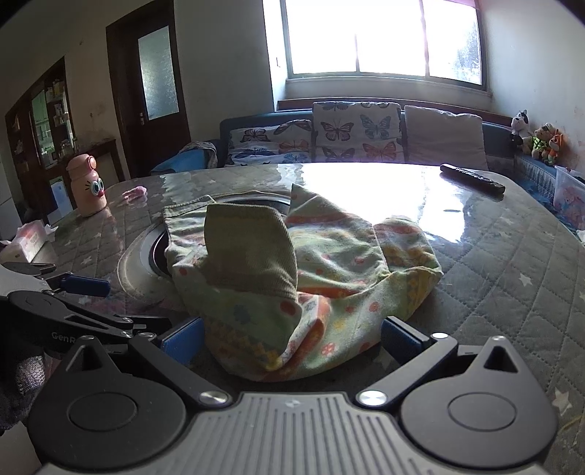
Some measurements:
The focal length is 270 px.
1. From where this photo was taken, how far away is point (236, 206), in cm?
20.2
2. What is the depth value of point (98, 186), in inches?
20.9
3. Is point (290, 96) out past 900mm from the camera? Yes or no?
Yes.
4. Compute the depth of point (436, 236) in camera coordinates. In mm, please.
318
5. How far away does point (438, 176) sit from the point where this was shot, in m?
0.523
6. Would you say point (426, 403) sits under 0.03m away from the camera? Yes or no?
No.
